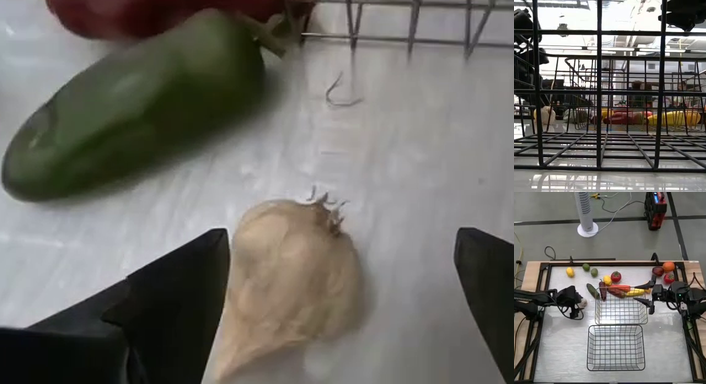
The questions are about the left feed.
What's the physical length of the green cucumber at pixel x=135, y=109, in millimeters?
118 mm.
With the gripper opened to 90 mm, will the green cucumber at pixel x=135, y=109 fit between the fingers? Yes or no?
Yes.
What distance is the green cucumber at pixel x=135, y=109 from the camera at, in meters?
0.151 m.
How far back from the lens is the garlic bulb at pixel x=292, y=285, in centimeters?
10.9 cm.
